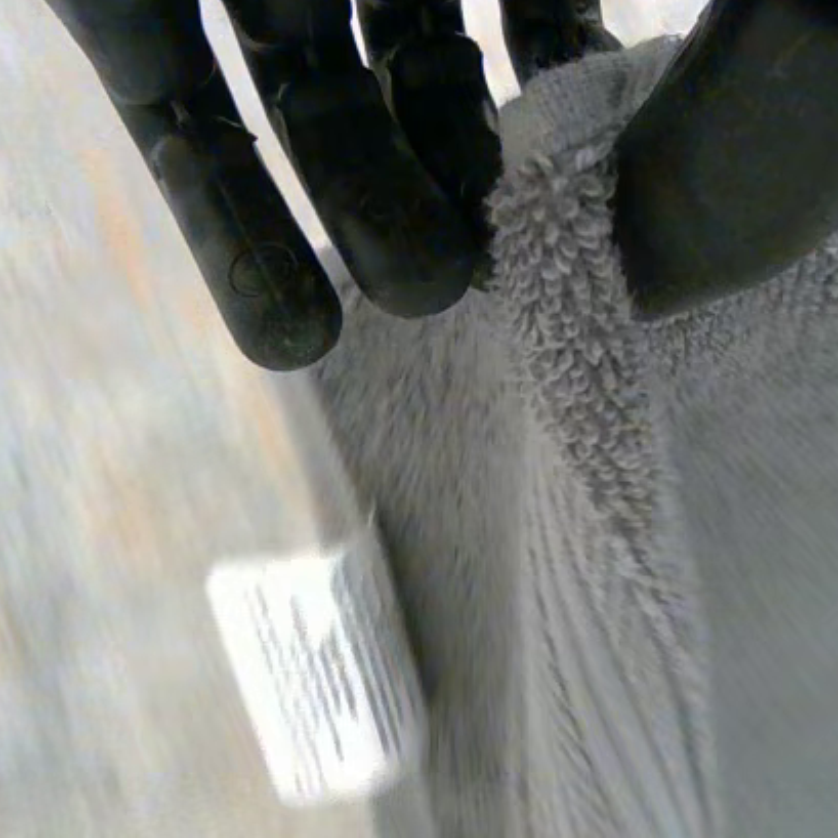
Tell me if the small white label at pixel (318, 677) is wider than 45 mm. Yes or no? Yes
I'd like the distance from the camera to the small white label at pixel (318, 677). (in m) Approximately 0.485 m
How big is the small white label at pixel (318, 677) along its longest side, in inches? Approximately 5.8 in
